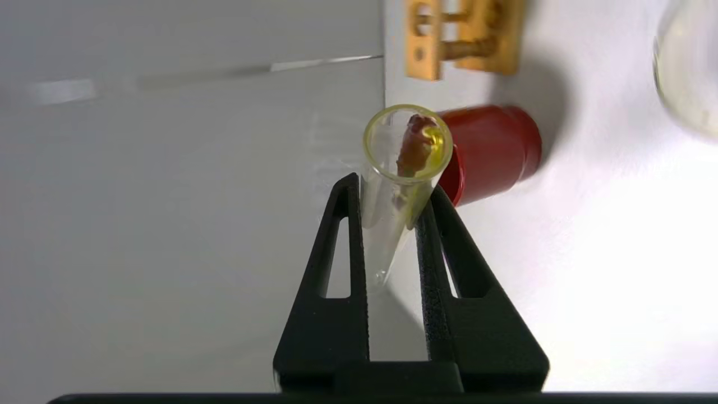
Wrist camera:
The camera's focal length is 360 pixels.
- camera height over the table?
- The camera is at 25.6 centimeters.
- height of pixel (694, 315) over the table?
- It's 0.0 centimeters up.
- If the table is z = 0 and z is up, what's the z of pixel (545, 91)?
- Its height is 0.0 centimeters.
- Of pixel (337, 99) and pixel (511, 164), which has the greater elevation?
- Pixel (337, 99) is higher.
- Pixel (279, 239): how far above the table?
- It's 17.3 centimeters up.
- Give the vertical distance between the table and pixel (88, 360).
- Its height is 44.4 centimeters.
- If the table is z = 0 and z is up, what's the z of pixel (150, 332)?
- Its height is 36.8 centimeters.
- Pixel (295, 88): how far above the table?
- It's 12.0 centimeters up.
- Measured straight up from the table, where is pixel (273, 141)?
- Its height is 15.8 centimeters.
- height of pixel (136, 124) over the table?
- Its height is 30.0 centimeters.
